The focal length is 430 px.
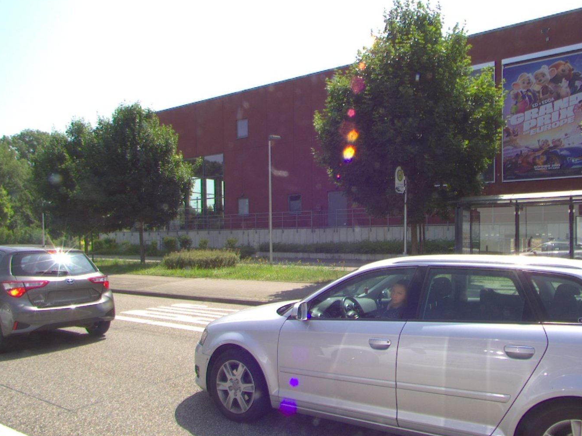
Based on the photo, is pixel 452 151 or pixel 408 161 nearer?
pixel 452 151

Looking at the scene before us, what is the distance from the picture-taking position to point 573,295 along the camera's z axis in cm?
274

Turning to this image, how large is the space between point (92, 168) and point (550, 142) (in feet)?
76.6

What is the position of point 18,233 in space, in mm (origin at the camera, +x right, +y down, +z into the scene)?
(-43655, 2563, 71991)

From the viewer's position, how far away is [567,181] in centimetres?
2088

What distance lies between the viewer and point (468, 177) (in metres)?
12.7

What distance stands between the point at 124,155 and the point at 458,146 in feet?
52.4

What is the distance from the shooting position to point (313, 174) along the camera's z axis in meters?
29.7

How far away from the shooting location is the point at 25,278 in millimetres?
6325

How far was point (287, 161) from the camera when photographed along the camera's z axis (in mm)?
31069

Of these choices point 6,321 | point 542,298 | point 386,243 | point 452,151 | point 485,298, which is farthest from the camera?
point 386,243

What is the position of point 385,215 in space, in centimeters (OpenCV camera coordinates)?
(334, -9, 1492)

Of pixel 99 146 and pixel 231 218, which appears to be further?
pixel 231 218

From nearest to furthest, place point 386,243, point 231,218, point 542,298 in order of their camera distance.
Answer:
point 542,298
point 386,243
point 231,218

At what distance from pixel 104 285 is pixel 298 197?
96.5ft

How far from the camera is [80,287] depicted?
6.88m

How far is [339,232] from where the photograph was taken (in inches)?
1043

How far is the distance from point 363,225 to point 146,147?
13.6 metres

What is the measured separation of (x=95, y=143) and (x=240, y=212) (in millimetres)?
13341

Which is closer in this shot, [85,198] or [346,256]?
[85,198]

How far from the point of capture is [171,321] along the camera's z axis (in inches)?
345

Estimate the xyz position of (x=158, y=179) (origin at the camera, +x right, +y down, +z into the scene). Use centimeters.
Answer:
(-654, -183, 2185)

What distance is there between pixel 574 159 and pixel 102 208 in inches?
939
